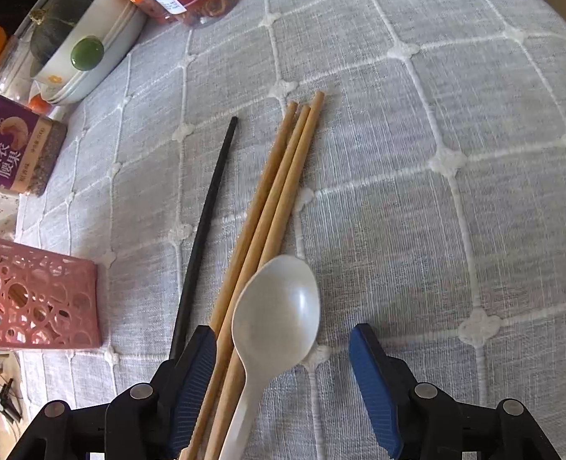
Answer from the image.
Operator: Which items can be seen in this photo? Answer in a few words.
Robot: Spoon, wooden sticks, black stick, pink basket, purple package, white bowl, tablecloth, gripper
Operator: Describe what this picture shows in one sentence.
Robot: A robot gripper is positioned over a white spoon and several slender sticks lying on a grey patterned cloth, with a pink perforated container and other items at the left.
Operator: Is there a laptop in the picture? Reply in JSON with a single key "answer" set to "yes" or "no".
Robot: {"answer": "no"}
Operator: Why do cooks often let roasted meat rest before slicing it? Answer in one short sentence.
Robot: Resting helps the meat keep more of its juices when it is cut.
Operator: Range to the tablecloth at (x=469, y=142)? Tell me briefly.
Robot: Somewhere near 11.5 cm.
